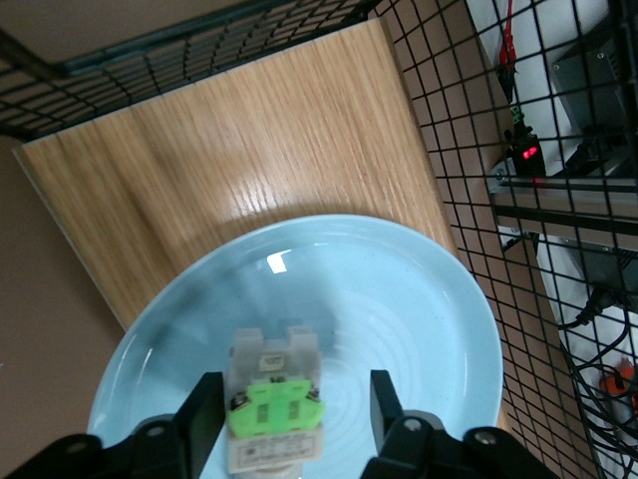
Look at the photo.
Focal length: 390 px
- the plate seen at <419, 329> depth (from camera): 7.6 in
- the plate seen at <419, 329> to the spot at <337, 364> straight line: 1.8 in
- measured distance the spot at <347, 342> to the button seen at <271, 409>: 2.3 in
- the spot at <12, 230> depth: 10.6 in
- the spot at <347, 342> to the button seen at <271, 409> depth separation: 2.0 in
